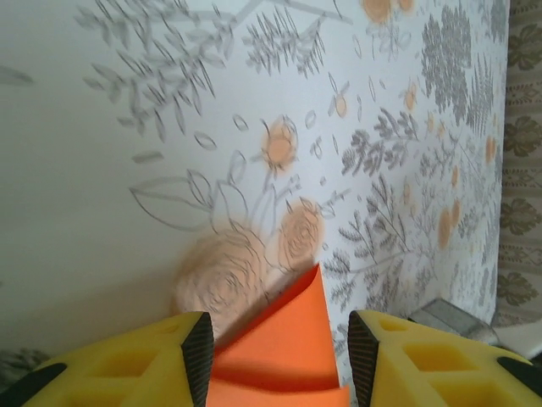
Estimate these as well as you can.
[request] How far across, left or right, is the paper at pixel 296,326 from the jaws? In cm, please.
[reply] Estimate: 0.7cm right.
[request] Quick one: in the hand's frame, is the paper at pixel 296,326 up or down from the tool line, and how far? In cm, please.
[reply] Jog 3.1cm down.
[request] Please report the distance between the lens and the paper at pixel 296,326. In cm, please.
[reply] The camera is 13.4cm from the paper at pixel 296,326.
